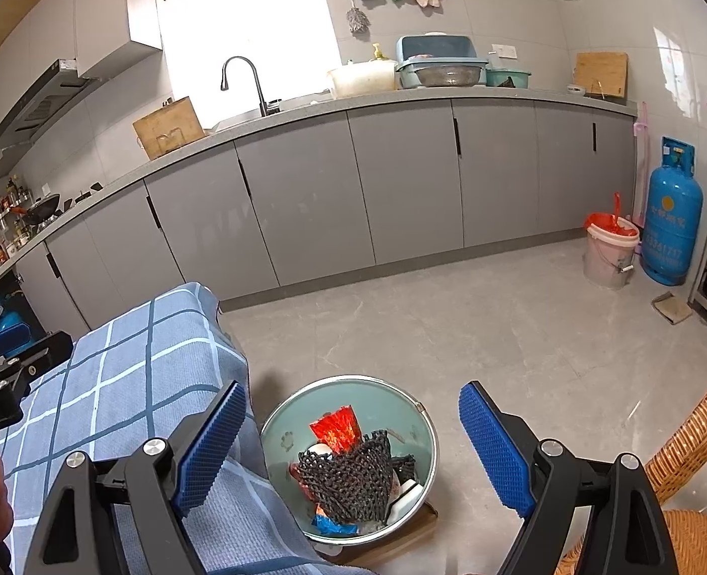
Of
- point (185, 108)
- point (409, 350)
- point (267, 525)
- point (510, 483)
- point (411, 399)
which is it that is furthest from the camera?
point (185, 108)

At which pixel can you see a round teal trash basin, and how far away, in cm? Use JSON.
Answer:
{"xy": [403, 410], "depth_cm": 36.9}

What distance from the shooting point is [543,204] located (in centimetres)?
124.0

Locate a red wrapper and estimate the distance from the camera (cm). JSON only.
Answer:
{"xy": [335, 428], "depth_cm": 35.3}

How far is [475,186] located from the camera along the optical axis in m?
1.184

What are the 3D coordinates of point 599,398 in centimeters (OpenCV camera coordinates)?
(70.8, 30.5, 64.0)

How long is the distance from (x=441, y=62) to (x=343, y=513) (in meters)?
1.477

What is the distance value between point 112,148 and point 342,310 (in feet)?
5.733

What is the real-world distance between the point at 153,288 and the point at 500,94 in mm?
1747

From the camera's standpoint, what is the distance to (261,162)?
1063 millimetres

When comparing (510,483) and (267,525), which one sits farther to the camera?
(267,525)

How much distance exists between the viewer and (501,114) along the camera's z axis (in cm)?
102.5

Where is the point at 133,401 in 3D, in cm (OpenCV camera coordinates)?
(-27.8, 14.0, 29.9)

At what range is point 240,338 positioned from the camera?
122.8 cm

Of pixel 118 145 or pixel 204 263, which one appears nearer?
pixel 204 263

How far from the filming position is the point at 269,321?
1.279 metres

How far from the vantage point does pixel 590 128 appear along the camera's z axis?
1.038 meters

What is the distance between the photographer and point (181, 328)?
0.421 meters

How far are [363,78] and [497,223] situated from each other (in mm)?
834
